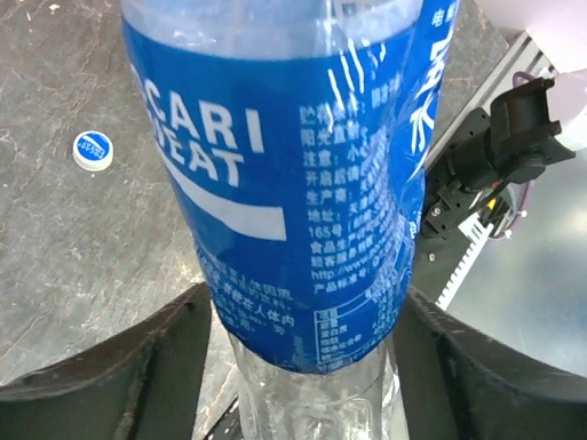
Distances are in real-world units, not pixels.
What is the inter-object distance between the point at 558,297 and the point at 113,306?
54.9 centimetres

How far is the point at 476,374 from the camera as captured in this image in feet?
0.260

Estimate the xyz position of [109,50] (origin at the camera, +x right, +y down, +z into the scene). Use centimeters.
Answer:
(-16.6, -15.2, 41.2)

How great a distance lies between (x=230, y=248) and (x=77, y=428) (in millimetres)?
33

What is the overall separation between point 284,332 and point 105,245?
324 mm

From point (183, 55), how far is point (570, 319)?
2.202ft

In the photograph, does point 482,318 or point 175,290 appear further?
point 482,318

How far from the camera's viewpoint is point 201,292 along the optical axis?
139mm

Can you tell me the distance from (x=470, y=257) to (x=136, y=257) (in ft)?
1.245

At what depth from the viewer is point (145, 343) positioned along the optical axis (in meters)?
0.093

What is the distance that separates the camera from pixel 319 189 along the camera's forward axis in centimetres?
6.3

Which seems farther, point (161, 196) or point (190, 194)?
point (161, 196)

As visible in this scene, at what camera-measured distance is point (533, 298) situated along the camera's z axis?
0.562 m

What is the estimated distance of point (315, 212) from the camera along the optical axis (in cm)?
6.5

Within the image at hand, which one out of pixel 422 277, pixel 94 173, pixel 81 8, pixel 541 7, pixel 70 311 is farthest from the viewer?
pixel 541 7

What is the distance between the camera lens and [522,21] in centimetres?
68.8

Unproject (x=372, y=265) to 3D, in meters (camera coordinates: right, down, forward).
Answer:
(0.014, 0.008, 0.078)

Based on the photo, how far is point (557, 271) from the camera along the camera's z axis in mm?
596

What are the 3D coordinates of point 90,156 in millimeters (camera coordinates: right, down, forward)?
(-164, -52, 367)

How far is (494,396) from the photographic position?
2.82 inches

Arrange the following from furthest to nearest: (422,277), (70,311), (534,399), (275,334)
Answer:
(422,277)
(70,311)
(275,334)
(534,399)

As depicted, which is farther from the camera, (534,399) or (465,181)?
(465,181)
